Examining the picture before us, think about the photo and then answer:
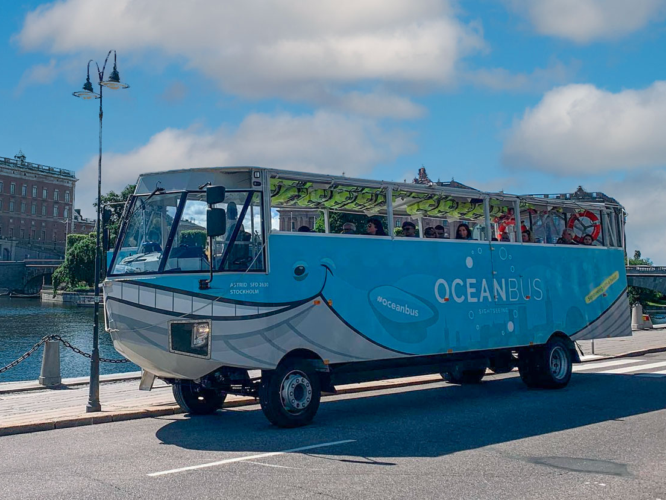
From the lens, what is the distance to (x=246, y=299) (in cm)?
1046

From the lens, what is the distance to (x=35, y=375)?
27.0 meters

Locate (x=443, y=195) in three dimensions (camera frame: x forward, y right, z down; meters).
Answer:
(13.83, 2.13, -1.06)

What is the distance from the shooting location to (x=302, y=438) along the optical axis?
9.89 meters

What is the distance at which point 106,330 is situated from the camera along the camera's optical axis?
10.8m

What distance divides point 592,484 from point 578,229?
33.2 ft

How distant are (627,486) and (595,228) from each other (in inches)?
416

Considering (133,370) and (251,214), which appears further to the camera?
(133,370)

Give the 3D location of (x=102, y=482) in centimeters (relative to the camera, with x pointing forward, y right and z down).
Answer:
(741, -240, 241)

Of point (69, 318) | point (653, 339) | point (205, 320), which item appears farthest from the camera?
point (69, 318)

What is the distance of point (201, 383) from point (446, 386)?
7.02 metres

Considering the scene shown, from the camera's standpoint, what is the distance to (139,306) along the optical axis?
10.2 metres

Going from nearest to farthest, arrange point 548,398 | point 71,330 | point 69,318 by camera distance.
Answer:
point 548,398
point 71,330
point 69,318

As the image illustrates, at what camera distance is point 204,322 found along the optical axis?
10225 mm

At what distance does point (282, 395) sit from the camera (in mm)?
10634

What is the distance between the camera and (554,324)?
1534cm

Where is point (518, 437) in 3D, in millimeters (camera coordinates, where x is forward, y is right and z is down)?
(9806, 2532, 2565)

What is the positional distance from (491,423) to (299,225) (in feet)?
14.6

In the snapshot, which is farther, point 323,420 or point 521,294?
point 521,294

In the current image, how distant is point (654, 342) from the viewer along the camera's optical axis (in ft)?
86.5

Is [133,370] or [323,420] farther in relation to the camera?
[133,370]

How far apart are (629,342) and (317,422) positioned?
18.9m

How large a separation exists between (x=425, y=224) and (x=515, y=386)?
438cm
